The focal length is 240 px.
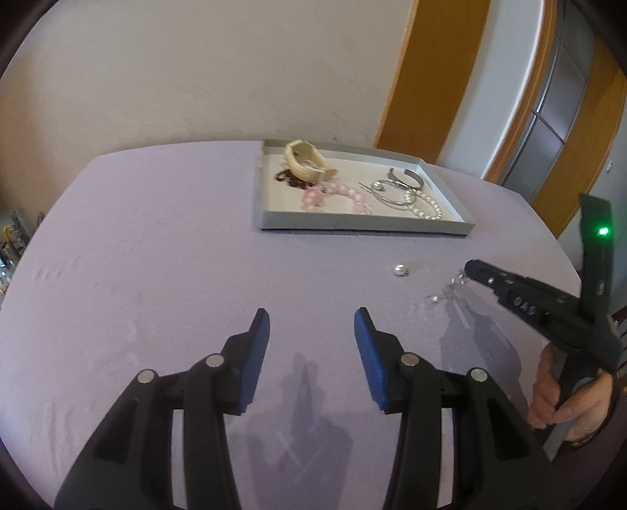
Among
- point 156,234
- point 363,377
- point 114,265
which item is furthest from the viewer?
point 156,234

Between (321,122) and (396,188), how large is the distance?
19.5 cm

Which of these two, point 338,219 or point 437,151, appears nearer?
point 338,219

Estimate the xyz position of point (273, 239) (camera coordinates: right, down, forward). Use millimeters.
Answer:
(-39, -17, 245)

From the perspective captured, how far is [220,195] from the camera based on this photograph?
0.281 m

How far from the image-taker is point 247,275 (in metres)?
0.212

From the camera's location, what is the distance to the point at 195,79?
11.83 inches

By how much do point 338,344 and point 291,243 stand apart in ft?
0.369

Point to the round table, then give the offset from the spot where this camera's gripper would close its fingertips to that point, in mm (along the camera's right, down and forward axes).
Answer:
(157, 243), offset (-163, -48, 86)

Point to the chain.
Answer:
[451, 285]

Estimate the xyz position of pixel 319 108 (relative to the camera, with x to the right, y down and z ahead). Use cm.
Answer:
(1.3, -27.4, 38.7)

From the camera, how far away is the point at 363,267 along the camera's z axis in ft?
0.788

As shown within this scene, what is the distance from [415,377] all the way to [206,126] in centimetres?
48.3

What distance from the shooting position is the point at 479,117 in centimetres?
39.4

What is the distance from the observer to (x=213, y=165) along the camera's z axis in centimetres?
32.6

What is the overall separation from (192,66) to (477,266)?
19.88 inches

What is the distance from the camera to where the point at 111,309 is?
16.0 cm

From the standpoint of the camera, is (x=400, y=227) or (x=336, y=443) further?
(x=400, y=227)

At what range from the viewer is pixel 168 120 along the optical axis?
13.63 inches
